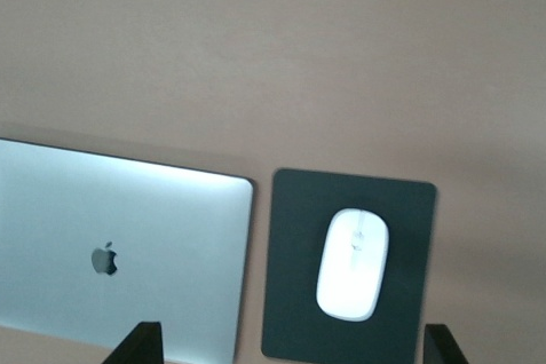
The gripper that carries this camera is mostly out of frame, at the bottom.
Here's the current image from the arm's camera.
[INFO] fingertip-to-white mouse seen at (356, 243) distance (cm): 27.0
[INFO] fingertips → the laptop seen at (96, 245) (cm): 37.6
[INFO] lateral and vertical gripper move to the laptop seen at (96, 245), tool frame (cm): 22.6 to the left, 3.4 down
